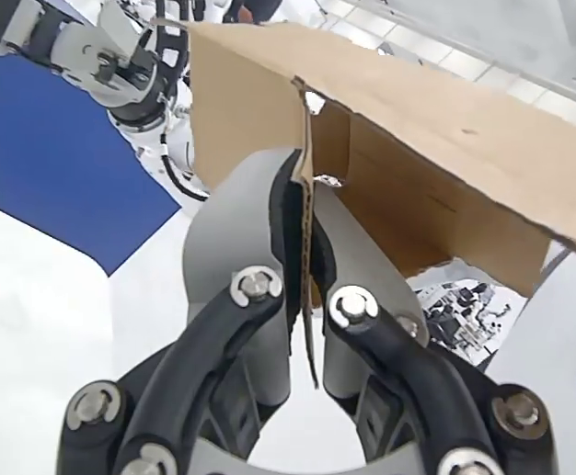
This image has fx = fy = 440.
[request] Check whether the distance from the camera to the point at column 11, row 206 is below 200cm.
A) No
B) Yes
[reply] B)
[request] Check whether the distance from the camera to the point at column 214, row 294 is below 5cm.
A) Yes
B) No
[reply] B)
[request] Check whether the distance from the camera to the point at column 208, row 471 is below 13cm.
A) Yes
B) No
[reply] A)
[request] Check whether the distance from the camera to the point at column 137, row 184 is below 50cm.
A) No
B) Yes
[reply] A)
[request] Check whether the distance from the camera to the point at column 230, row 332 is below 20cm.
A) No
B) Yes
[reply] B)
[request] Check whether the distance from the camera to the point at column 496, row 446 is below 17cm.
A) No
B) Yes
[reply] B)
